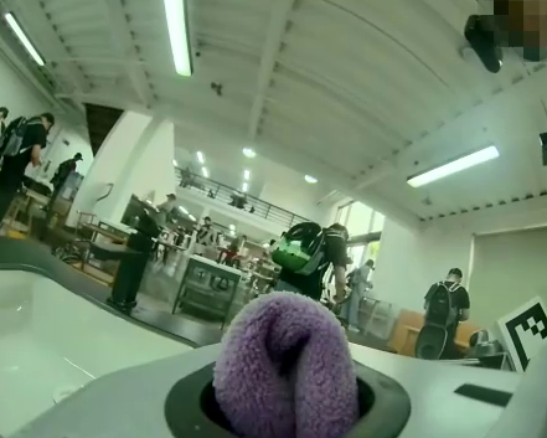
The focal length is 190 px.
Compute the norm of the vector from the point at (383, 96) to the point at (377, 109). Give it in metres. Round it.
roughly 0.20 m
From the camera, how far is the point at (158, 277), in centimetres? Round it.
I'd estimate 231 cm.
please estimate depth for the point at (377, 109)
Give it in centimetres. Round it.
About 184 cm.
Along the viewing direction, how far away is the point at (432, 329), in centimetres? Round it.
About 140 cm.
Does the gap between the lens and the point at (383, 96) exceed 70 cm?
Yep.
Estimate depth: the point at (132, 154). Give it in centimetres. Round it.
Close to 249 cm.
